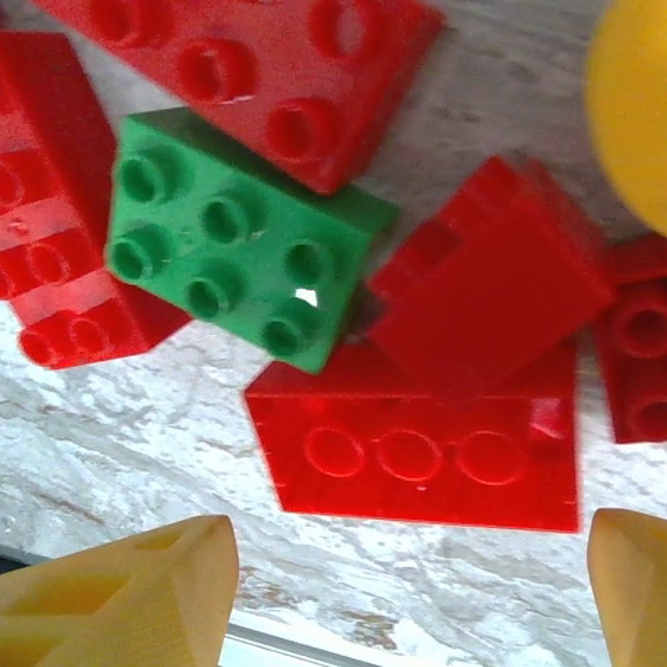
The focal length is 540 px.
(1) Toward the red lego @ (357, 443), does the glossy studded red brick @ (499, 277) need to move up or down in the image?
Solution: down
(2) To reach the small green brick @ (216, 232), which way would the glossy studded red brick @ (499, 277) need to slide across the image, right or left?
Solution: left
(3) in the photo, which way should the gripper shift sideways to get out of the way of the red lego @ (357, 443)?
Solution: right
